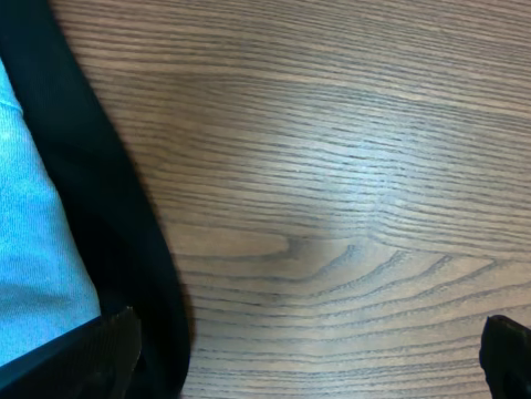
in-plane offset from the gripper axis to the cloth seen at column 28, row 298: left: 12.7 cm, down: 3.8 cm
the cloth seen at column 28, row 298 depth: 15.9 cm
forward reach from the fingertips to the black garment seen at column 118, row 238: 8.8 cm
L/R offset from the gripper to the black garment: left: 10.1 cm
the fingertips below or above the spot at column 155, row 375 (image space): above
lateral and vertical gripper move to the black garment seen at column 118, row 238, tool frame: left: 10.1 cm, down: 2.8 cm
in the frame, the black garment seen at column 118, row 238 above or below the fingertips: above
